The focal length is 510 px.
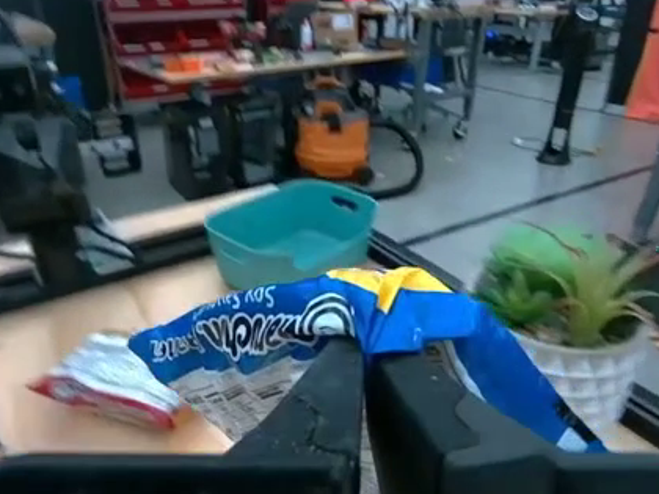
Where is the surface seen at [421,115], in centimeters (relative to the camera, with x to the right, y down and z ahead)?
(66.2, -95.9, 375.7)

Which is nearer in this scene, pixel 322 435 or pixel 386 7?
pixel 322 435

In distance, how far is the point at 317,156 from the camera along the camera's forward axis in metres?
3.038

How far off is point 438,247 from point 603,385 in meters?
2.160

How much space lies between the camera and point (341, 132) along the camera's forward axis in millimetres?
3024

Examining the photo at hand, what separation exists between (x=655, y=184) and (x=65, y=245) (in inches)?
105.94

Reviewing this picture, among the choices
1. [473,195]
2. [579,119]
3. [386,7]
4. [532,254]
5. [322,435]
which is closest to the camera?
[322,435]

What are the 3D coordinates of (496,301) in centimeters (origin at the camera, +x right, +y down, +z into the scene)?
(12.0, 4.0, 37.1)

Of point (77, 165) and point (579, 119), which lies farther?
point (579, 119)

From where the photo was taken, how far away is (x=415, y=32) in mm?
3568

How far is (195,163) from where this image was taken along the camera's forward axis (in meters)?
2.840

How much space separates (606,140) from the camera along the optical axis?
4.049 metres

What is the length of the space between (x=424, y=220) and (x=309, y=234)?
2.090m

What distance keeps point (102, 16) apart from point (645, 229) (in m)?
3.848

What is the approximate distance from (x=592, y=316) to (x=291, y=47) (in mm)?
3427

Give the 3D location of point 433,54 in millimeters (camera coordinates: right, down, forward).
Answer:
(737, -1375, 3684)

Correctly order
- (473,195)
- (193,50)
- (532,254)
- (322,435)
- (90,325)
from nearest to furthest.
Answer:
(322,435)
(532,254)
(90,325)
(473,195)
(193,50)

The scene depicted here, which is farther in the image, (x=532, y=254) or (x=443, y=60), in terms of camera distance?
(x=443, y=60)

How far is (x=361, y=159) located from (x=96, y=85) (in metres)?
2.312

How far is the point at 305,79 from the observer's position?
327.1 centimetres

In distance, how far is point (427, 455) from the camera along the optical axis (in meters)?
0.062

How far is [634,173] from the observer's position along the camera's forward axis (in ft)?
11.253

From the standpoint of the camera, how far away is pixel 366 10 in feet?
12.078
